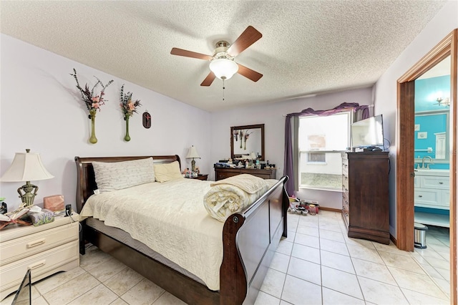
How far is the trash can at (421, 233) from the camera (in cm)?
219.6
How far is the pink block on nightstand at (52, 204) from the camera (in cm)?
200.4
